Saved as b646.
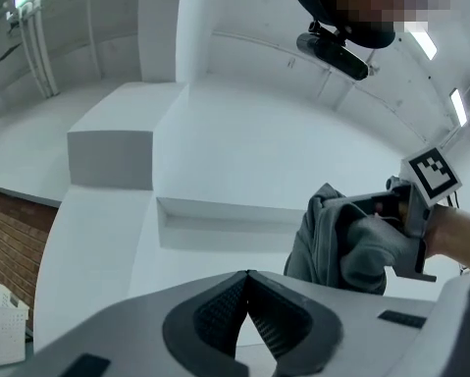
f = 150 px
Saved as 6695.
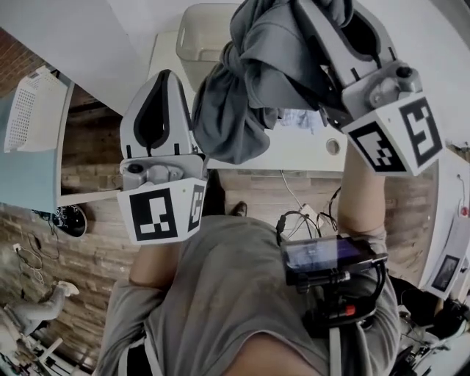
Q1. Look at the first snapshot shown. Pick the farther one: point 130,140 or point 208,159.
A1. point 208,159

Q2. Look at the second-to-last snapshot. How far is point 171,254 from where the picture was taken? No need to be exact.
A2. 0.53 meters

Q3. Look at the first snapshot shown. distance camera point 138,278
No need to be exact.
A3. 0.35 meters

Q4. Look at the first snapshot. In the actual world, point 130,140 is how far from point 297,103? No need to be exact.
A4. 1.53 meters

